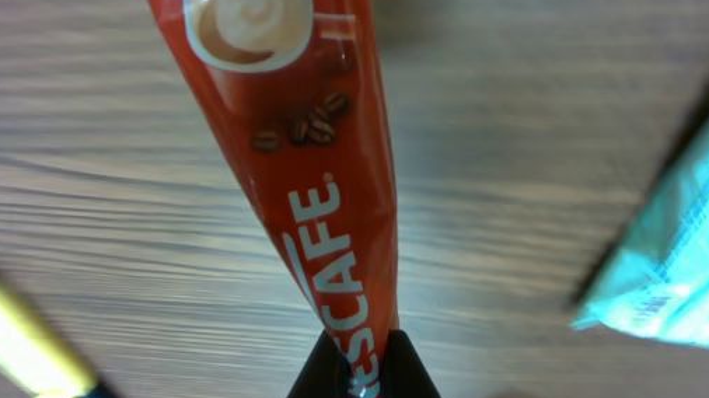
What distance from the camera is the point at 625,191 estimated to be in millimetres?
159

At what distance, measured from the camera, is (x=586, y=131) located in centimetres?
14.7

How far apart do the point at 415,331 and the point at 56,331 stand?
0.566 ft

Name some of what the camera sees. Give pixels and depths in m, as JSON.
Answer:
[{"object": "red Nescafe stick sachet", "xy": [293, 119], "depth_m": 0.066}]

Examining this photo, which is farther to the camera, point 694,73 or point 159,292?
point 159,292

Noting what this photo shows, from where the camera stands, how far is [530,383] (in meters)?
0.226

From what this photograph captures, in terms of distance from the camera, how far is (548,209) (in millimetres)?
166

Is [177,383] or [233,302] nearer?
[233,302]

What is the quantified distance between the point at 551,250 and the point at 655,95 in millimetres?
67

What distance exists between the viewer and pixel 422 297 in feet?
0.645

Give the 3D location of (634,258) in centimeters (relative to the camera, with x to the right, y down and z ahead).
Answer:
(10.1, 2.1, 15.9)

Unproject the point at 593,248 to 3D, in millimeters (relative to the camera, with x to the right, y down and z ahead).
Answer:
(94, 19, 175)

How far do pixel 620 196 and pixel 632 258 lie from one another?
0.074ft

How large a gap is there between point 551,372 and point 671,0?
17.1cm

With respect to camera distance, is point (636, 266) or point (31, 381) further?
point (31, 381)

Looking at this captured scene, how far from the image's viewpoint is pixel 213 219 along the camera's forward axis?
0.588 feet

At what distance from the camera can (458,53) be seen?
0.448 feet

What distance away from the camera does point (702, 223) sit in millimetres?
138
